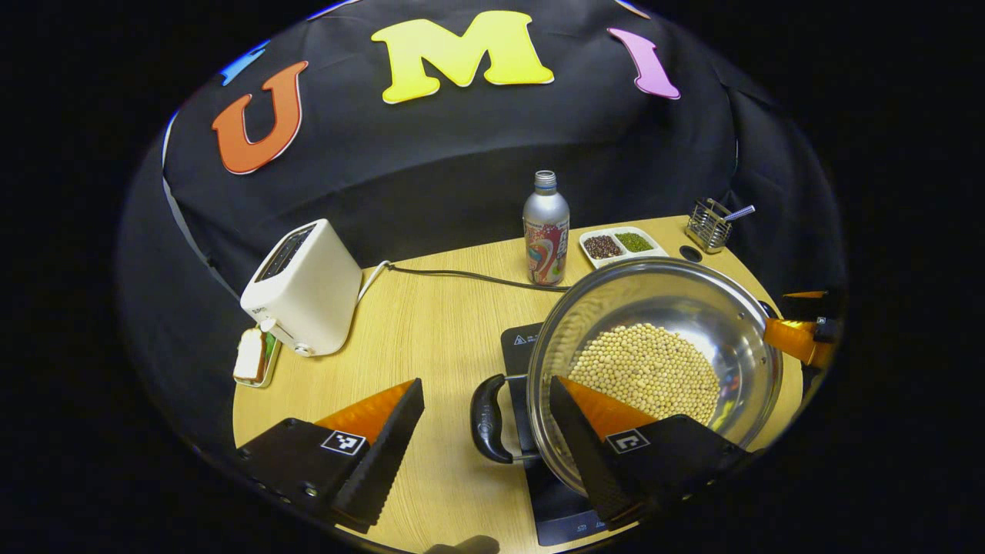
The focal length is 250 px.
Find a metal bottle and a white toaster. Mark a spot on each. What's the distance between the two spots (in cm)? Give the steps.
Metal bottle: at (545, 229), depth ≈ 26.2 cm
White toaster: at (303, 288), depth ≈ 24.1 cm
Gap across the image ≈ 30.1 cm
Depth gap = 26.2 - 24.1 = 2.1 cm
Total distance = √(gap across the image² + depth gap²) = √(30.1² + 2.1²) = 30.2 cm
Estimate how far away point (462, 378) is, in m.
0.245
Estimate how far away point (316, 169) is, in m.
0.335
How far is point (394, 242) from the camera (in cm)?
48.2
